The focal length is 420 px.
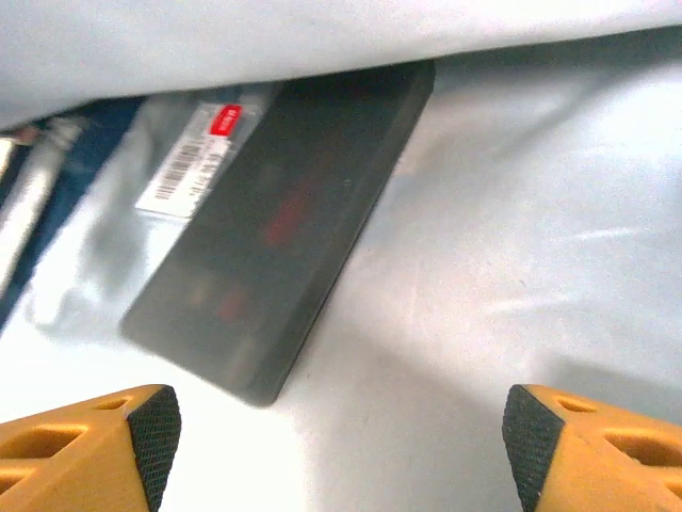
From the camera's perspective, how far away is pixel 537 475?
0.264ft

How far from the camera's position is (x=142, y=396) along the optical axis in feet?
0.272

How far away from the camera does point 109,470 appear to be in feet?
0.226

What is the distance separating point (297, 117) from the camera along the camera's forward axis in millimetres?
188

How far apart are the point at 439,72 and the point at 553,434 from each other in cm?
16.4

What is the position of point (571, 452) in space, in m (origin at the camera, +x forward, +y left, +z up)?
(0.069, -0.038, -0.033)

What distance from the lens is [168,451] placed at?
0.091m

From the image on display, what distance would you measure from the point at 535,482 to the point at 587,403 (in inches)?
0.73

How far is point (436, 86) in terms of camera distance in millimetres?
187

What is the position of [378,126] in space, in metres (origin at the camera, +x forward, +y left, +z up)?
(0.174, -0.015, 0.054)

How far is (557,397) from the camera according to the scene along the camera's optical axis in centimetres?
8.3

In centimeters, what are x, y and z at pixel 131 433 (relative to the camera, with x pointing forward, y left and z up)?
(7.5, 3.9, -3.3)

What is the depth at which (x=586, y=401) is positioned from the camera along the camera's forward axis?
0.081 metres

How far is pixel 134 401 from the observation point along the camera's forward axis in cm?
8.1

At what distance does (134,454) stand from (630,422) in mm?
90

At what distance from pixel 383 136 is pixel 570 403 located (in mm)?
123

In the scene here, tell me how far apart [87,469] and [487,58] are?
0.200m
